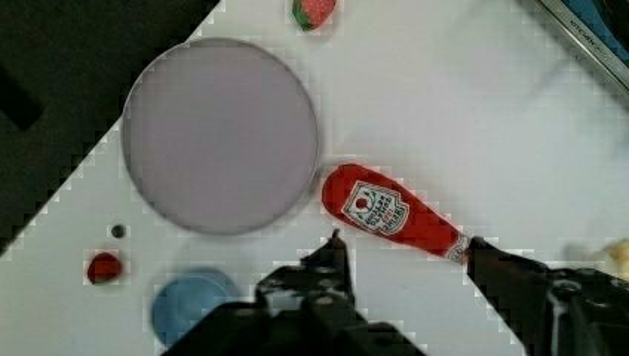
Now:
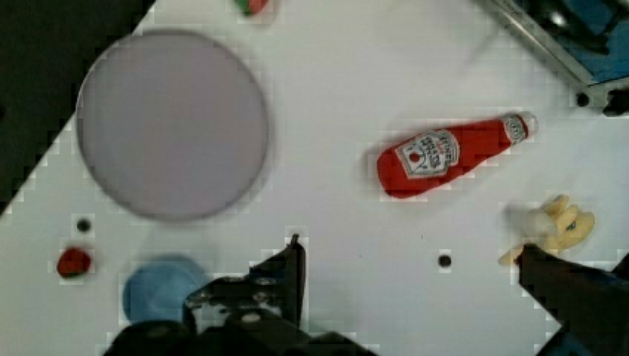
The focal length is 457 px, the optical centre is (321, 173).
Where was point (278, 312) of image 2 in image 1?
on the gripper
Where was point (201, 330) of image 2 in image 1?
on the gripper
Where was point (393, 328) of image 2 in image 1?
hidden
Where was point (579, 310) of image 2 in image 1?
on the gripper
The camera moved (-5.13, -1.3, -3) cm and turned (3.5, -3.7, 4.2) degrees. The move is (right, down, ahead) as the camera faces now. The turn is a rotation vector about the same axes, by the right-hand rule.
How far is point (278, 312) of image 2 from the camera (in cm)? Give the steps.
Same point in image 1: it moves with the camera, so can't triangulate
Estimated depth ≈ 10.9 cm
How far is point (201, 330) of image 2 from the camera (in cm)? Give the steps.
Same point in image 1: it moves with the camera, so can't triangulate
Estimated depth ≈ 10.2 cm
